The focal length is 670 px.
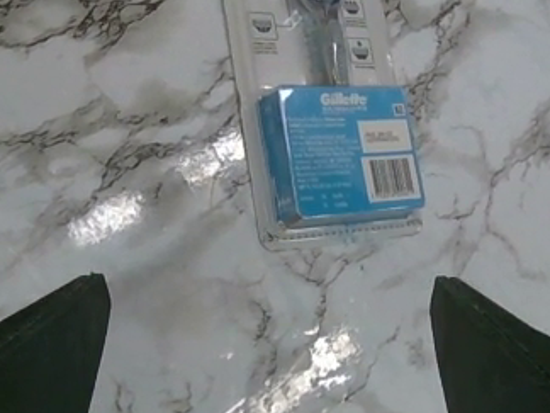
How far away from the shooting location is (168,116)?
0.335m

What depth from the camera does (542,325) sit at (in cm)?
41.0

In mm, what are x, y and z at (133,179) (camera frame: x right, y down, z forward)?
(-68, -13, 321)

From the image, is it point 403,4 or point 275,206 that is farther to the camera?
point 403,4

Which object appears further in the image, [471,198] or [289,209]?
[471,198]

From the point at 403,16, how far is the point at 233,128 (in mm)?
145

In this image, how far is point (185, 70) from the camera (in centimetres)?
34.4

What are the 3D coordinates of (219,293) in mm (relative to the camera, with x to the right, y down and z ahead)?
(-27, 42, 327)

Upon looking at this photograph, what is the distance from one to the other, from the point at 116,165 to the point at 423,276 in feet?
0.597

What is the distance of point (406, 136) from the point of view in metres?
0.367

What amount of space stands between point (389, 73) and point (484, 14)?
100mm

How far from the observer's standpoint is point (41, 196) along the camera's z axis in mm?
302

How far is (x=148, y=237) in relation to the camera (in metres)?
0.318

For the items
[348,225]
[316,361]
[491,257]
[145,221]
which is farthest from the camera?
[491,257]

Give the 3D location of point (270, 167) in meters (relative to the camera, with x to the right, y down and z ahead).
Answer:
(-0.002, -0.020, 0.349)

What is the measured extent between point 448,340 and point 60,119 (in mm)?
233

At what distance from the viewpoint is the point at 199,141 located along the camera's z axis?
0.339 m

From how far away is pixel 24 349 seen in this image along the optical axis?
0.348 ft

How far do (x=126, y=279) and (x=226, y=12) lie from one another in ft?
0.502

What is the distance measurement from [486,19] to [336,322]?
237 mm

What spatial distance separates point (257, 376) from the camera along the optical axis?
32.6 centimetres

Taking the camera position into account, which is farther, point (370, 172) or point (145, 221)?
point (370, 172)

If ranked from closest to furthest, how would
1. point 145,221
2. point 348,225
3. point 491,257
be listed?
point 145,221 < point 348,225 < point 491,257
